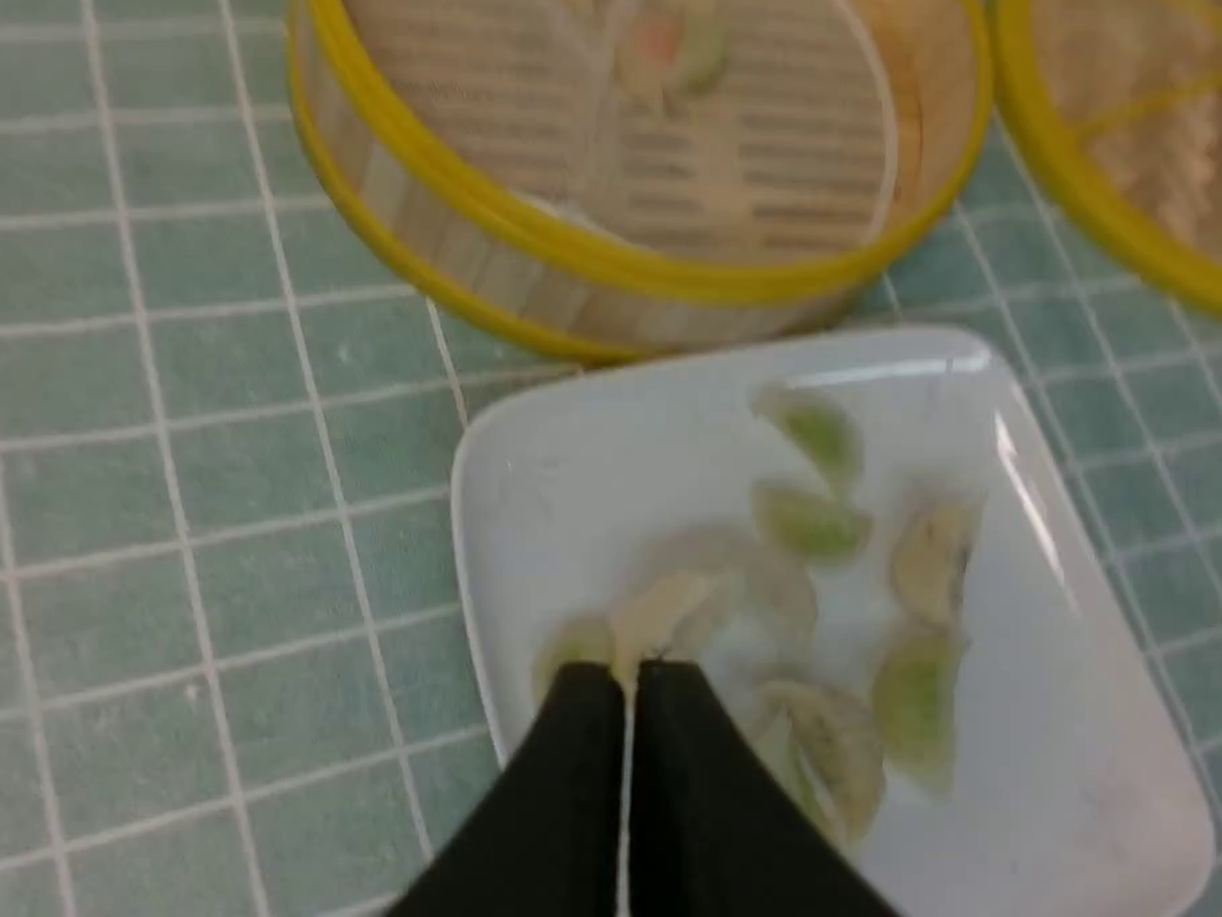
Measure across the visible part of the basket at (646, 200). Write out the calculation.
Actual size ≈ 25.9 cm
Edge pixels: (308, 155), (975, 155)
Apparent size = 975 − 308 = 667 px
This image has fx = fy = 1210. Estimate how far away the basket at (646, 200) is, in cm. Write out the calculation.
Distance = focal length × actual size ÷ apparent size = 1210 × 25.9 ÷ 667 = 47.0 cm
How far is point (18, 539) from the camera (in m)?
0.369
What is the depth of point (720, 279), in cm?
39.8
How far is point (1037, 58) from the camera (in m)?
0.588
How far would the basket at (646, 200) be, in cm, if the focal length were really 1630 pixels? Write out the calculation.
Distance = focal length × actual size ÷ apparent size = 1630 × 25.9 ÷ 667 = 63.3 cm
